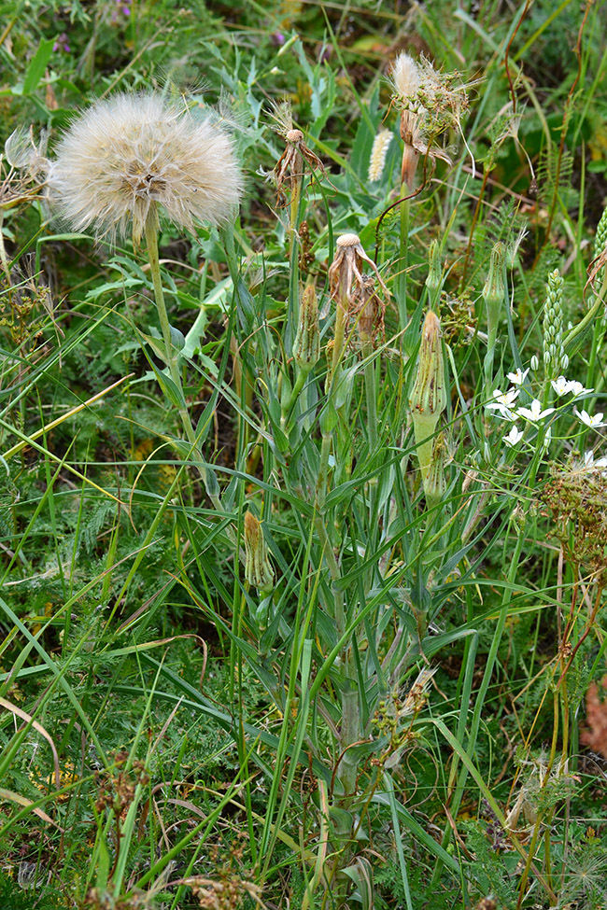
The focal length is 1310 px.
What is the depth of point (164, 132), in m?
0.632
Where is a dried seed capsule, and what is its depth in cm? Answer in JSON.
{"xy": [428, 388], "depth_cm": 59.1}
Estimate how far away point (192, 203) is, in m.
0.622
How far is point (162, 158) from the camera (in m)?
0.623
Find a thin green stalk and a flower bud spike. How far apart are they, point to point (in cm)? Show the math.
Thin green stalk: at (403, 259), depth ≈ 64.1 cm
Flower bud spike: at (554, 328), depth ≈ 63.6 cm
Gap across the image ≈ 8.0 cm
Depth gap = 64.1 - 63.6 = 0.5 cm
Distance = sqrt(gap across the image^2 + depth gap^2) = sqrt(8.0^2 + 0.5^2) = 8.0 cm
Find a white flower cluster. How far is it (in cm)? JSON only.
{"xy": [536, 409], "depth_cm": 62.0}
